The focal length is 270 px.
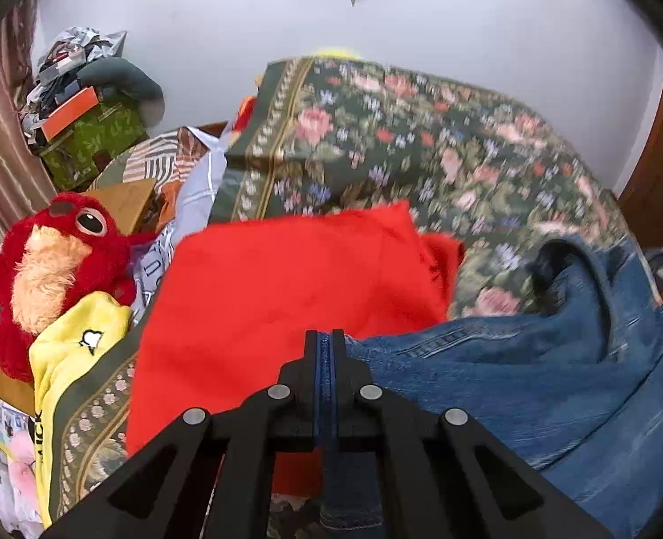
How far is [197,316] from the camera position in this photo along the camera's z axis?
0.569ft

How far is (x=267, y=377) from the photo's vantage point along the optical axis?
0.147m

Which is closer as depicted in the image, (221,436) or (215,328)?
(221,436)

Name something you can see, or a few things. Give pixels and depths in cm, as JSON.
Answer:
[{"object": "folded red garment", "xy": [280, 294], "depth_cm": 18.3}]

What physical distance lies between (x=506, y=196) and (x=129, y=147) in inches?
56.89

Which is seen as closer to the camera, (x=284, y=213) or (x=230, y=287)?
(x=230, y=287)

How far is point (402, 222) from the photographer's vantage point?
211 millimetres

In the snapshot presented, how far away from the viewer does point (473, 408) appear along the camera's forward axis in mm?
120

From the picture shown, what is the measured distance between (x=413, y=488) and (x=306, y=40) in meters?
1.252

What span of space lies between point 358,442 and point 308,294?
0.123 m

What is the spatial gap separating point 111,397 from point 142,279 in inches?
7.57

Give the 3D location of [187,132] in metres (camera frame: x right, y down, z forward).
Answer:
(-0.373, -0.357, 0.575)

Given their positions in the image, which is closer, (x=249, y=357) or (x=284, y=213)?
(x=249, y=357)

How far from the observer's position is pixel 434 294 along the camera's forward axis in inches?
6.78

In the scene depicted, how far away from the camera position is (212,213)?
10.56 inches

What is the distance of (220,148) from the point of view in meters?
0.315

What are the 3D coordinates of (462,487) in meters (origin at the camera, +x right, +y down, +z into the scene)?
(0.031, 0.051, 0.043)

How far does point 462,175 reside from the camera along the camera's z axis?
0.327 metres
